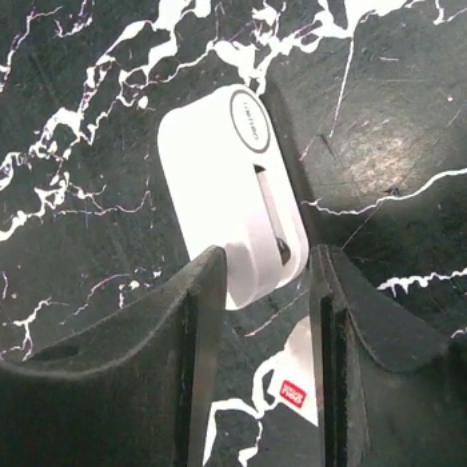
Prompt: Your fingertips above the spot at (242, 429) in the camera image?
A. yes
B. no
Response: A

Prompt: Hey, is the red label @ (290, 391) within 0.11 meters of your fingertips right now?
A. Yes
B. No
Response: A

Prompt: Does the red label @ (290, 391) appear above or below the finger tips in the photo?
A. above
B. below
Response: B

